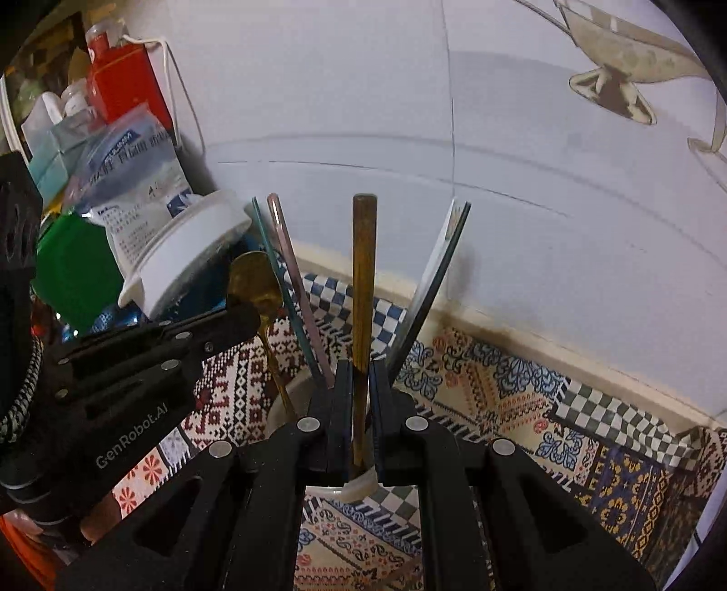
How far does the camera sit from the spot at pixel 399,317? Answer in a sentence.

Its depth is about 0.299 m.

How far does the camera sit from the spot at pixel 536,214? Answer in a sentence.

Its depth is about 0.154 m.

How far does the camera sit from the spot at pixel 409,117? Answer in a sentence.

Its depth is about 0.158 m.

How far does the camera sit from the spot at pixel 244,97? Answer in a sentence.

Its depth is about 0.213 m.

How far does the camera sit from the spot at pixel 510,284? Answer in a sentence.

Its depth is about 0.210 m.

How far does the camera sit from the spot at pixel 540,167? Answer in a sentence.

Its depth is about 0.129 m.

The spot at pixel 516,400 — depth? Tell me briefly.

0.225 m, roughly.

